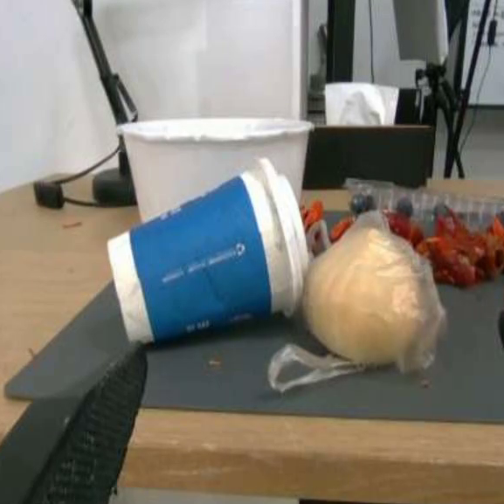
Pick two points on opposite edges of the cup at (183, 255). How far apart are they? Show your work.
Physical span: about 12.4 cm
Endpoints: (113, 270), (303, 231)
Span in the image = sqrt((303 - 113)^2 + (270 - 231)^2) = 194 px
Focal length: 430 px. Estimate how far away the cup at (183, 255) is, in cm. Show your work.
Depth = focal length * physical span / span in the image = 430 * 12.4 / 194 = 27.5 cm
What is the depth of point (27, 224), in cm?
55.6
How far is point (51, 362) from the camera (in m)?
0.28
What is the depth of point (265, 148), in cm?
42.3
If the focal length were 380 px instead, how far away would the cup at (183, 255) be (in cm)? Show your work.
Depth = focal length * physical span / span in the image = 380 * 12.4 / 194 = 24.3 cm
